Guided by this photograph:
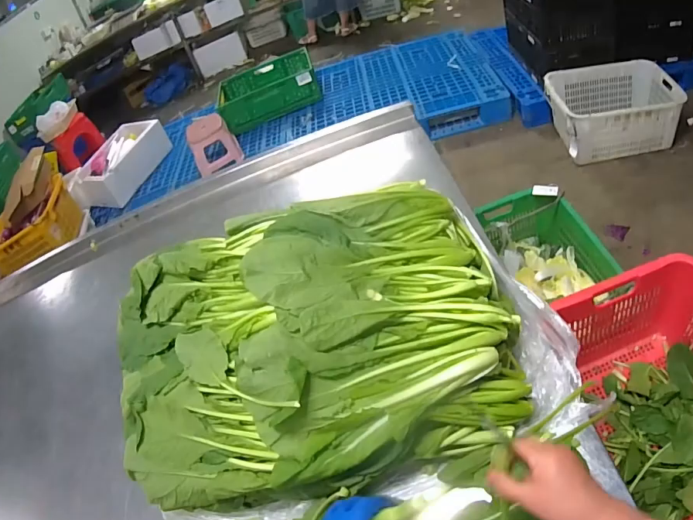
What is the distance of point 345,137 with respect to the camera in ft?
3.864

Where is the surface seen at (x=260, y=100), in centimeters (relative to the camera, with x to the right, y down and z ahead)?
(-52.2, -91.1, 263.4)

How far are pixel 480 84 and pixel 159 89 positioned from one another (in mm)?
3190

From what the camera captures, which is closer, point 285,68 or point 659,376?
point 659,376

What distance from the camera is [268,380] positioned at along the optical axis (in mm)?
567

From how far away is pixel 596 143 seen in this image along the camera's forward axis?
1.810m

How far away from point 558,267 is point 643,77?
1.298 meters

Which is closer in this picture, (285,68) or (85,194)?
(85,194)

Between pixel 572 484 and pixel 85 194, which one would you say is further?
pixel 85 194

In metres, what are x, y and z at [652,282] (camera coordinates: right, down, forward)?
(0.683, 0.059, 0.910)

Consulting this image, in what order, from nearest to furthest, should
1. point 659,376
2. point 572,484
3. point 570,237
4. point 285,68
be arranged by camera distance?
point 572,484, point 659,376, point 570,237, point 285,68

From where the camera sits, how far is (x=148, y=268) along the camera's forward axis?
26.59 inches

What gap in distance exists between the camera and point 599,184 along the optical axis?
6.012 ft

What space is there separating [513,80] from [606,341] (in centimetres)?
176.5

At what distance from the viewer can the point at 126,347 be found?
695 millimetres

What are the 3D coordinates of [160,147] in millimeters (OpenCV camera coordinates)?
(-1186, -676, 2761)

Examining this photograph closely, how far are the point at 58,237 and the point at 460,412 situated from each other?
88.81 inches

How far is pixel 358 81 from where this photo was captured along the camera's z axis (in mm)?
2705

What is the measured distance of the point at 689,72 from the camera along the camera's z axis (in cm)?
194.0

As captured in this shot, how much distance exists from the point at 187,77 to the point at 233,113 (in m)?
1.958

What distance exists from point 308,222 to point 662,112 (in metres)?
1.851

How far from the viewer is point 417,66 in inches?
104.66

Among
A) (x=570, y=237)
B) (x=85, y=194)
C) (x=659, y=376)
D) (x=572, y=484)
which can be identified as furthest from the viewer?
(x=85, y=194)
